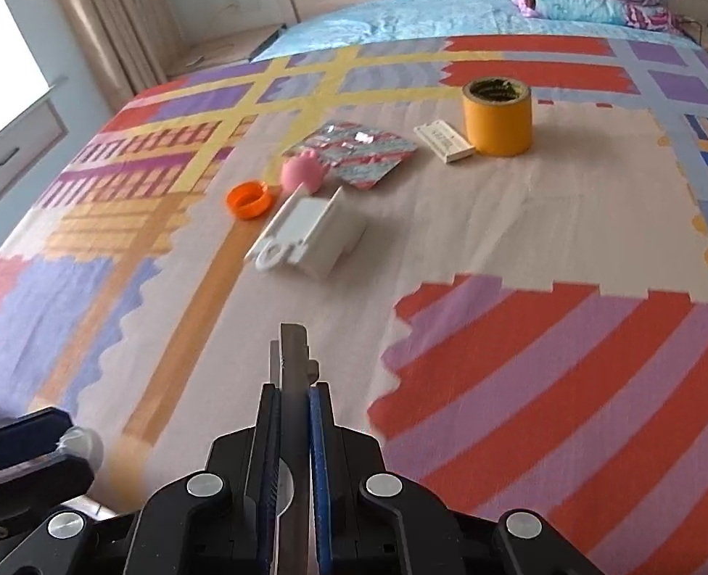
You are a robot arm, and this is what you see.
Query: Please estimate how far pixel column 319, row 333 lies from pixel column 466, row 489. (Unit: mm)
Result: Around 104mm.
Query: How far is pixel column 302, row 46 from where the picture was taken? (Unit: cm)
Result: Around 142cm.
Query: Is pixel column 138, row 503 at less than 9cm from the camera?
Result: No.
